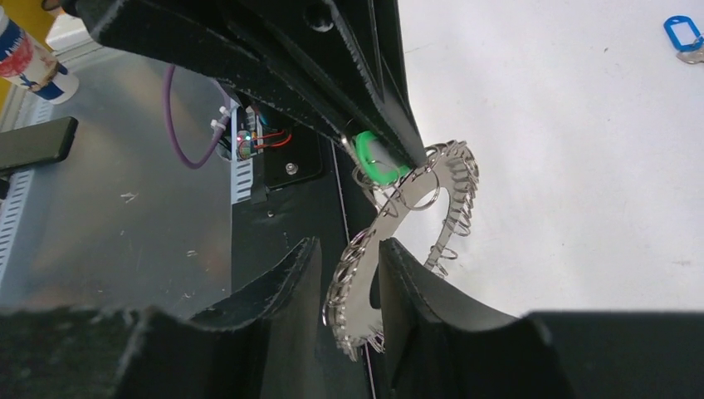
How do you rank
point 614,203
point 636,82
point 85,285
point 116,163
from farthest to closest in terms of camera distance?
point 116,163 → point 85,285 → point 636,82 → point 614,203

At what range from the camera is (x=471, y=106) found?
0.388 meters

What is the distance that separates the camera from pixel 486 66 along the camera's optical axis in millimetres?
404

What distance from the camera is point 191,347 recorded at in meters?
0.041

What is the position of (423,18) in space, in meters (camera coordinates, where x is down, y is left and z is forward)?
(-0.238, -0.092, 0.461)

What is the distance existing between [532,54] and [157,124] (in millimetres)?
499

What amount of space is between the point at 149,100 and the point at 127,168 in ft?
0.392

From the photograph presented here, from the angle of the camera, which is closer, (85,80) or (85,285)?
(85,285)

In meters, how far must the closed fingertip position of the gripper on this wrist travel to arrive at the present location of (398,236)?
0.207

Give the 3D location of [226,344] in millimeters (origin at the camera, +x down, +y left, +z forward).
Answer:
(18, 16, 44)

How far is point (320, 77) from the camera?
121 millimetres

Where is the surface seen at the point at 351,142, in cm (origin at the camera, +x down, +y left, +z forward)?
(-2.3, 0.0, 14.0)

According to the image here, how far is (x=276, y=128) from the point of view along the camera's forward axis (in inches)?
16.88

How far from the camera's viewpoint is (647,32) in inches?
14.52

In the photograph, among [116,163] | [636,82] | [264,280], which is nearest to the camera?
[264,280]

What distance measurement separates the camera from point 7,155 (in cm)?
55.1

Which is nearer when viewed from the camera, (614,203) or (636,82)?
(614,203)

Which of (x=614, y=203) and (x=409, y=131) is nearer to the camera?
(x=409, y=131)

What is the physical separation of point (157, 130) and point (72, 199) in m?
0.150

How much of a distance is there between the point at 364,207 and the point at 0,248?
20.27 inches

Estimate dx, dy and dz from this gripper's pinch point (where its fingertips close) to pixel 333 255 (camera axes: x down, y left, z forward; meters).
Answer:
(0.035, 0.018, 0.211)

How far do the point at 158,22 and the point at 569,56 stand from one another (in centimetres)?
42.0

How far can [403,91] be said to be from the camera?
0.509 ft

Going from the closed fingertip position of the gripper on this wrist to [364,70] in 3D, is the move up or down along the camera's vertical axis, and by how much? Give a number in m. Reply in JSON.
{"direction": "up", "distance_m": 0.062}

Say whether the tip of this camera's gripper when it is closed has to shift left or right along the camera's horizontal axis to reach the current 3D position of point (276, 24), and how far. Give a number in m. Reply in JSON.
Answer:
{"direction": "left", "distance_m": 0.020}

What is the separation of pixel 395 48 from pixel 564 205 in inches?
9.89

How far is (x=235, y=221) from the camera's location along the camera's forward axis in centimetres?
40.5
